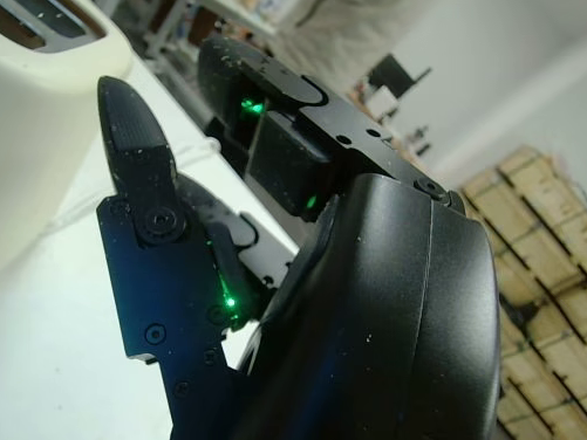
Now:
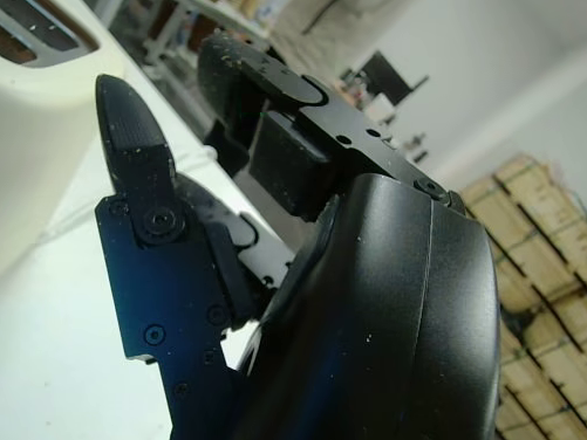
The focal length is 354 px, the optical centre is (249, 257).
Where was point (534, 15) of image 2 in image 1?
[538, 5]
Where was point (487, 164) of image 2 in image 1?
[491, 157]
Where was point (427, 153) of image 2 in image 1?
[429, 146]
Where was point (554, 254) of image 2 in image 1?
[558, 246]
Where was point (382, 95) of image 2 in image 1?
[384, 87]
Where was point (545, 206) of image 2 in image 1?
[549, 199]
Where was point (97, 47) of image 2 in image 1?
[104, 34]
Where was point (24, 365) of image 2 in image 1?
[34, 352]
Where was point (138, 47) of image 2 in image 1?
[139, 40]
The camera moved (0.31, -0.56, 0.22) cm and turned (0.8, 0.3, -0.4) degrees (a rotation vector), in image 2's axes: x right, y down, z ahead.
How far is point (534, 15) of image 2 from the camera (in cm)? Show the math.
In image 1: (538, 5)
Lens distortion: too large to triangulate
Depth: about 270.9 cm
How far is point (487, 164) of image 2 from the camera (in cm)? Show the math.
In image 1: (491, 157)
Lens distortion: small
Corrected for the turn = (491, 157) rotated by (-0.8, -0.3, 0.4) degrees = (488, 164)
Parallax in x = 488 - 487 = 1 px, too small to triangulate
Depth: about 280.4 cm
